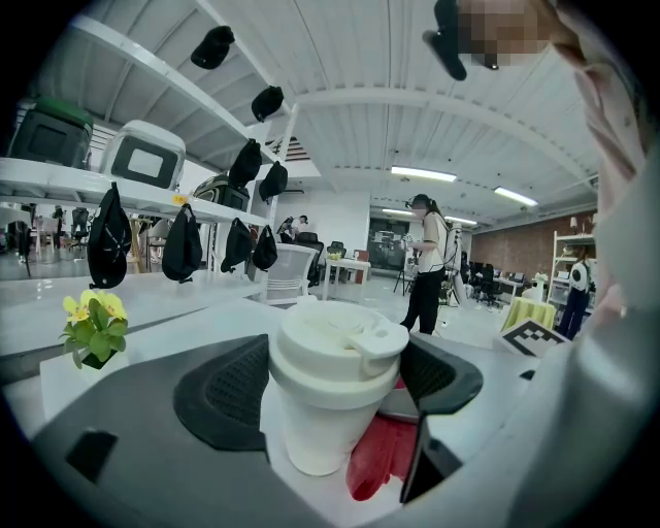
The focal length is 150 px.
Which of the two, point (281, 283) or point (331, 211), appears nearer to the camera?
point (281, 283)

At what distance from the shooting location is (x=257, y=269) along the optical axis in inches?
42.45

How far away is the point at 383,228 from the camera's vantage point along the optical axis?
196.56 inches

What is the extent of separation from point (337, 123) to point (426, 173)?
1.743 meters

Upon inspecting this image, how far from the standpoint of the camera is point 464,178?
2.639m

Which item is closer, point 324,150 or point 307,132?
point 307,132

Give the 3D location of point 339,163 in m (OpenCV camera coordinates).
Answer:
(0.149, -2.264, 3.266)

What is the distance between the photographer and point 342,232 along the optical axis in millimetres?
4633

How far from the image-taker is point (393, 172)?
2.549m

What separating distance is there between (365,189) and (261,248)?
174.37 inches

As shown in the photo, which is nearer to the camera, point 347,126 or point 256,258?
point 256,258

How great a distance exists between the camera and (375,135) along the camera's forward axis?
2164mm

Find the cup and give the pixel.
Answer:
(328, 398)

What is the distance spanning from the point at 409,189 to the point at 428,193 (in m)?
0.575

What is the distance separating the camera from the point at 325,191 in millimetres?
4629

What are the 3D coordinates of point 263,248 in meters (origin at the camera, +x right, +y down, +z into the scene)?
(-0.423, -0.079, 0.896)

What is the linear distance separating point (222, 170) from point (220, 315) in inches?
48.10

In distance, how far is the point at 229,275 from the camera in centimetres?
106.7
